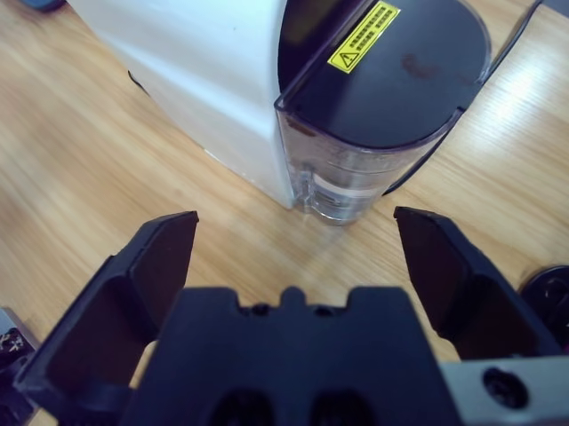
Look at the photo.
Range to the spot at pixel [348, 177]?
A: 0.101 meters
B: 0.143 meters
C: 0.203 meters
B
If I'm looking through this camera, how far away is the spot at pixel [481, 98]?
A: 0.295 meters
B: 0.176 meters
C: 0.493 meters
D: 0.826 meters
A
distance from camera to the spot at pixel [461, 256]?
A: 0.080 meters
B: 0.048 meters
C: 0.029 meters
D: 0.132 meters
A
